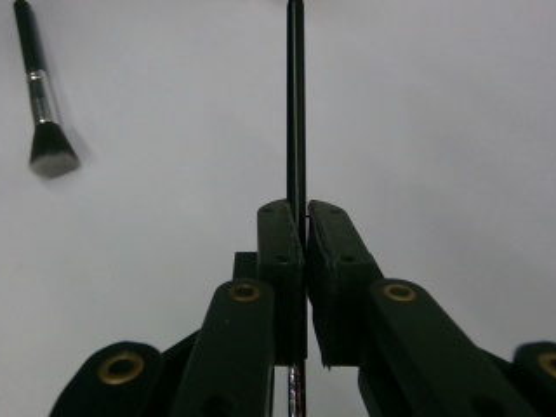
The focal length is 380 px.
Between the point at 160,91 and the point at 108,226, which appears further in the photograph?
the point at 160,91

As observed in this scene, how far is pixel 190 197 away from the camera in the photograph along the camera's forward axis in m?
0.204

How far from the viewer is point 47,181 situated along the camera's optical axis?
0.216 metres

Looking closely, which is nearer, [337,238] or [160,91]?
[337,238]

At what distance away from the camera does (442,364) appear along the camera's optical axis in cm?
5.4

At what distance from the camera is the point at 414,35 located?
22.5 centimetres

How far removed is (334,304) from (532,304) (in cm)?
13.9

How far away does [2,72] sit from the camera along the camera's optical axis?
0.250 m

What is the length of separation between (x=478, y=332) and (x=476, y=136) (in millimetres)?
99

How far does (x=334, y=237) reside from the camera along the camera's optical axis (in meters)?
0.086

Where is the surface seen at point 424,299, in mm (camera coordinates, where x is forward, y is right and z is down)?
(70, 27, 17)

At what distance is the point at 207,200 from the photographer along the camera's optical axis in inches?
7.94

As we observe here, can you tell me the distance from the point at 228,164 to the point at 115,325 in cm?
10.1

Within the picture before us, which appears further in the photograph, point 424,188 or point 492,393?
point 424,188

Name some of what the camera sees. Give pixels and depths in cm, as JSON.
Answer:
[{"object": "thin black stick-like handle", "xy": [294, 105], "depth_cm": 9.5}]

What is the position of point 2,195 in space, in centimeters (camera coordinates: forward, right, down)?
(21.6, -16.3, -0.8)

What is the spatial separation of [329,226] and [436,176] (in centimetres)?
12.5

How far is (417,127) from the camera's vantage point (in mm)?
204
